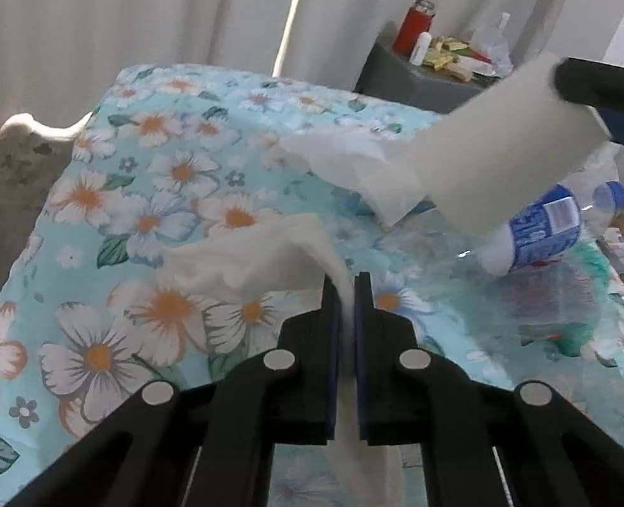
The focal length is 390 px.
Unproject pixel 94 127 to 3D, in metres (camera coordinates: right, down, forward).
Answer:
(-0.216, -0.113, 0.324)

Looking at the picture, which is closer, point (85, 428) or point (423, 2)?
point (85, 428)

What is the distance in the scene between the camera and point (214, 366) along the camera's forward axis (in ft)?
0.673

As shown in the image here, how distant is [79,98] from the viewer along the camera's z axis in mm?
954

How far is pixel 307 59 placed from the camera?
1.046 m

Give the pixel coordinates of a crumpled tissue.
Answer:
(251,259)

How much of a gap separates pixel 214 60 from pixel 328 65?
1.160 ft

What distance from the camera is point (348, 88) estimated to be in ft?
3.794

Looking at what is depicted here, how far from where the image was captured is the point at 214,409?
0.070 m

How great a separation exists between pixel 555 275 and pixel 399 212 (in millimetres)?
145

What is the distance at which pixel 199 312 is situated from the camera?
0.225m

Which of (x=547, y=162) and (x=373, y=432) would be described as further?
(x=547, y=162)

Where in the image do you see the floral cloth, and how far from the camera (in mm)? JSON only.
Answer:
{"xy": [144, 344], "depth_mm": 200}

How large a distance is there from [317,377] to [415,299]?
211 mm

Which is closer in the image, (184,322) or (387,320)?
(387,320)

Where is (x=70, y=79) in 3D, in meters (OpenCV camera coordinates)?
(-0.728, -0.468, 0.900)

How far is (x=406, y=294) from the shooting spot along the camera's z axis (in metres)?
0.280

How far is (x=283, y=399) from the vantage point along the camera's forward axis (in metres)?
0.077

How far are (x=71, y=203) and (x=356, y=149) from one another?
0.247 m
